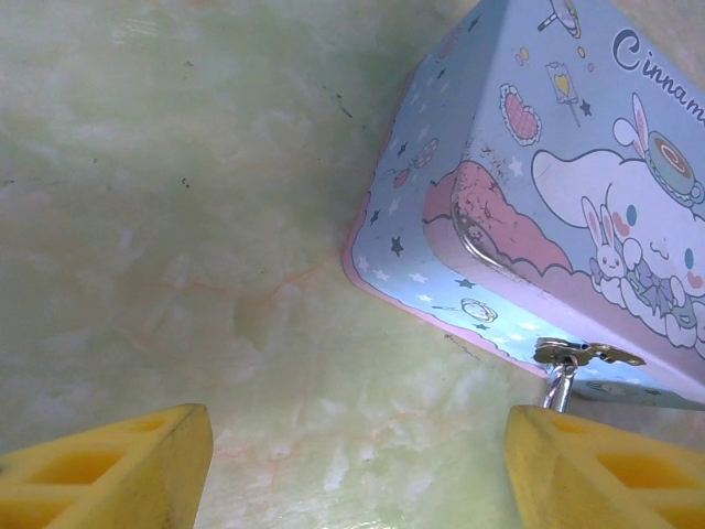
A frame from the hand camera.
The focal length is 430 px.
In this picture, how far from the camera is the tin located at (573, 220)?
[a] 10.8 in [b] 5.3 in [c] 21.8 in

[b]

In this picture, how far from the camera is the spot at pixel (57, 107)?
[a] 2.9 in [b] 5.6 in [c] 1.5 in

[b]

In this picture, how far from the camera is the spot at pixel (286, 432)?
[a] 51.5 in [b] 12.5 in [c] 6.2 in [d] 25.4 in

[c]

In this picture, how far from the camera is the spot at pixel (398, 202)?
[a] 3.6 in [b] 5.9 in [c] 9.7 in [d] 2.2 in

[b]

In this picture, how far from the camera is the spot at pixel (179, 85)?
[a] 12.8 in [b] 3.2 in [c] 6.4 in

[c]

